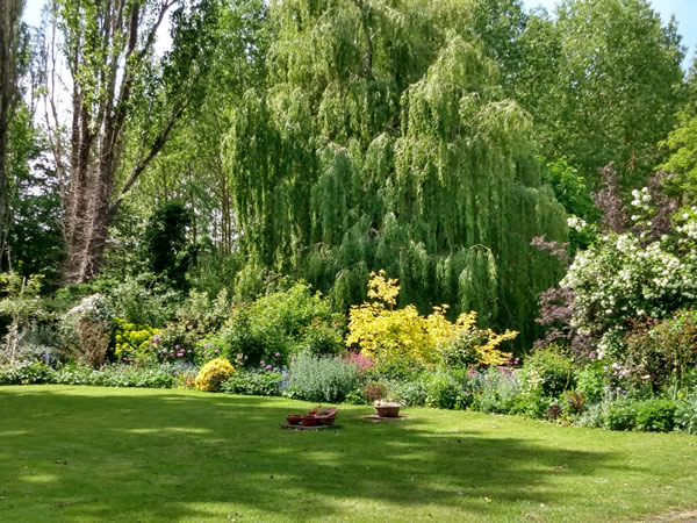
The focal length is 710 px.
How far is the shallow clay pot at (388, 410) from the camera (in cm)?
1004.7
